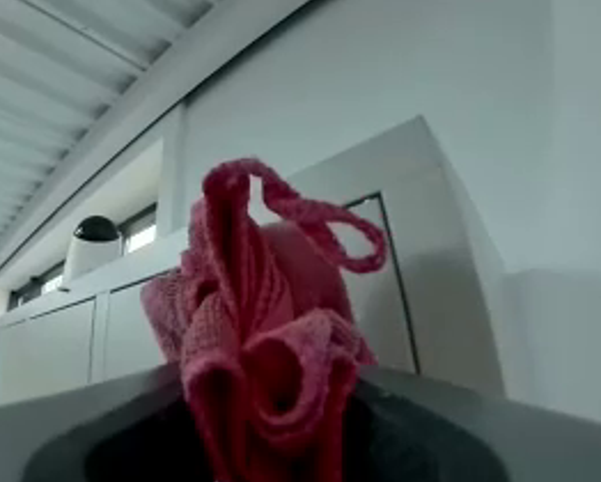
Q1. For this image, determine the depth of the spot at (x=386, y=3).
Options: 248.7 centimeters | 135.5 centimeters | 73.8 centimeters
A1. 73.8 centimeters

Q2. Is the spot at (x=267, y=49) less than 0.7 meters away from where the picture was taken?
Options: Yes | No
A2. No

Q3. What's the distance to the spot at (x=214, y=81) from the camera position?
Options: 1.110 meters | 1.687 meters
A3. 1.110 meters

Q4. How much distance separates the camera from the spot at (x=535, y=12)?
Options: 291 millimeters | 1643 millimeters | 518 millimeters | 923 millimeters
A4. 518 millimeters

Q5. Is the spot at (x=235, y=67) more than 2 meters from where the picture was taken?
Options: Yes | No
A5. No

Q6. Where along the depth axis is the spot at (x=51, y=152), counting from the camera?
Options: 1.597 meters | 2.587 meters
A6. 1.597 meters

